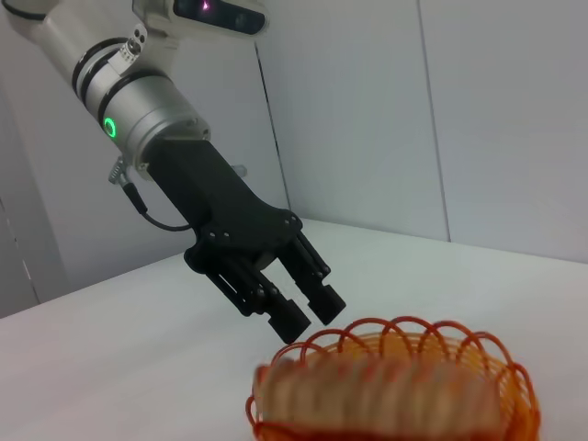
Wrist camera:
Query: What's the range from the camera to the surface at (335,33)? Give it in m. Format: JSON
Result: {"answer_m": 0.769}
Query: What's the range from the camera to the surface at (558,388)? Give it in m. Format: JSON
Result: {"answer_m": 0.361}
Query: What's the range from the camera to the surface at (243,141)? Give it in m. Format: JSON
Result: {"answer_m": 1.016}
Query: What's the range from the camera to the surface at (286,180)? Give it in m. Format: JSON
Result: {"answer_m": 1.034}
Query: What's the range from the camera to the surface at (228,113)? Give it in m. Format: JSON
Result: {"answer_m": 0.997}
